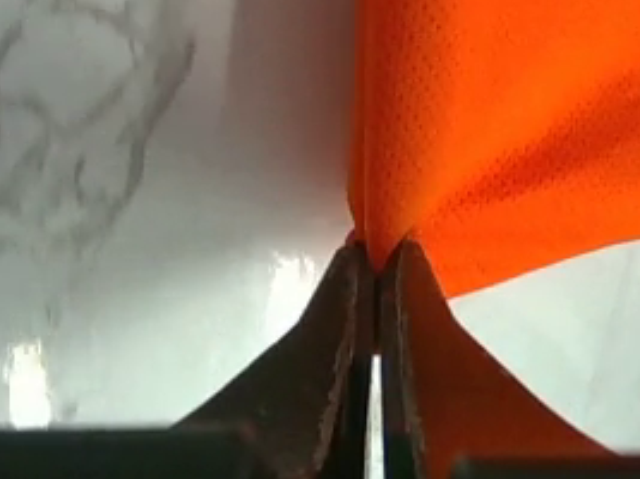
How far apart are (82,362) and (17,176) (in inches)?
1.41

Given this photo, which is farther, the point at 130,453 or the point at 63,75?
the point at 63,75

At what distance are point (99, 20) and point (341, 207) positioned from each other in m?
0.059

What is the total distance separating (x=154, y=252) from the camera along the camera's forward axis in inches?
5.73

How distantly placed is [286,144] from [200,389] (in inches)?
1.85

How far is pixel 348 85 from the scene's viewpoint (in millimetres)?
150

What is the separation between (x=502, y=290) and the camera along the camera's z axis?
207mm

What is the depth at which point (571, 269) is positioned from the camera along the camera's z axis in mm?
220

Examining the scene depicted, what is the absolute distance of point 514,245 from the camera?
0.171 metres

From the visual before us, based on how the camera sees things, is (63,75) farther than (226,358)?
No

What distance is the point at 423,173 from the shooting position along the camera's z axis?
14.8cm

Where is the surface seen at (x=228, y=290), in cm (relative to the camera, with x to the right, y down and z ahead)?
(-1.5, 0.8, 15.9)

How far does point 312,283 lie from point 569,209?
4.9 cm

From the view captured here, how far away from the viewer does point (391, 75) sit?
0.140 m

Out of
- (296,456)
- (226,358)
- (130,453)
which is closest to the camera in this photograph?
(130,453)

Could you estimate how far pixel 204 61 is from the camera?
132mm

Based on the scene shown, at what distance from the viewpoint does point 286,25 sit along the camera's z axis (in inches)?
5.39

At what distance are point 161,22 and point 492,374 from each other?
6.6 centimetres

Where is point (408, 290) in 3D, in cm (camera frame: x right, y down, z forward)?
(1.1, 0.6, 11.8)

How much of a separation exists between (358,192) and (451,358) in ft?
0.188

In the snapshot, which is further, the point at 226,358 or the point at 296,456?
the point at 226,358

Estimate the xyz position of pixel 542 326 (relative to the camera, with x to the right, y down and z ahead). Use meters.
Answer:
(0.054, 0.021, 0.226)

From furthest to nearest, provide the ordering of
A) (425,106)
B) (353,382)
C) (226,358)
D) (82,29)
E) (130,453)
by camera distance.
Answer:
(226,358) → (425,106) → (82,29) → (353,382) → (130,453)
